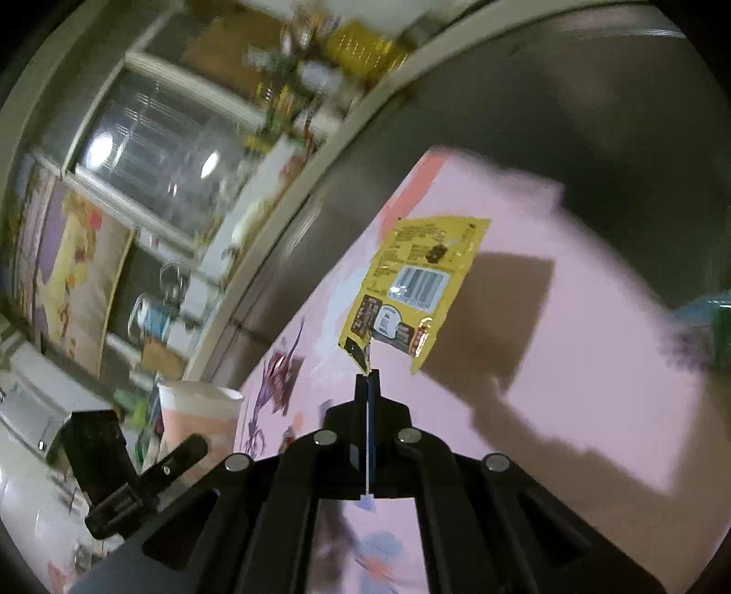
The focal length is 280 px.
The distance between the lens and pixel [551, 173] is 6 in.
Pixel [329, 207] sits 25 in from the camera.
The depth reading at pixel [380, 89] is 21 in.
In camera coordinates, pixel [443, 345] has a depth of 7 in.
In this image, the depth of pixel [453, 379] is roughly 6 in.
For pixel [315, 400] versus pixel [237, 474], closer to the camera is pixel [237, 474].
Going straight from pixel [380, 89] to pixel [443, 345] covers 26 in.
